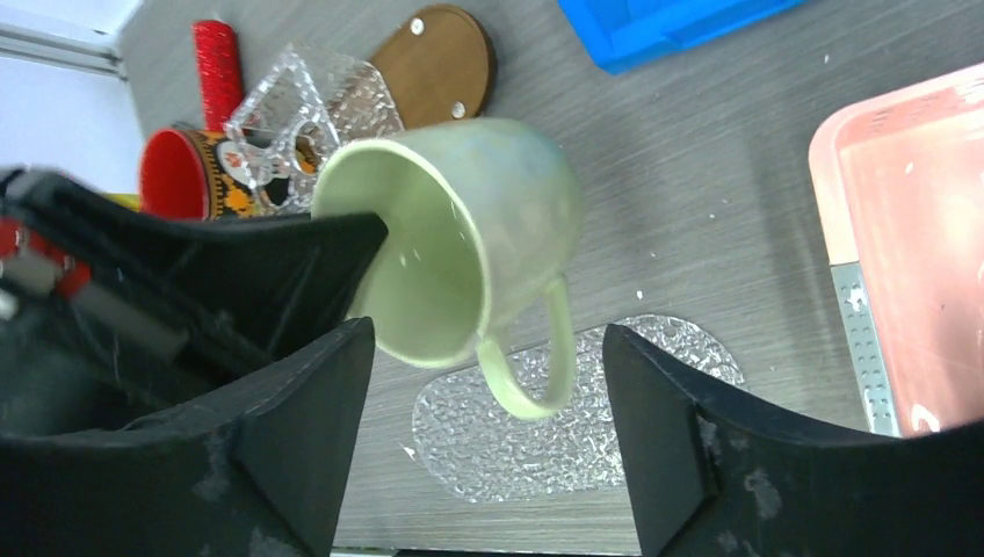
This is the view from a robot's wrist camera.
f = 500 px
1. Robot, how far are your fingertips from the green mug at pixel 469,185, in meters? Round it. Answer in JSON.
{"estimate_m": 0.05}
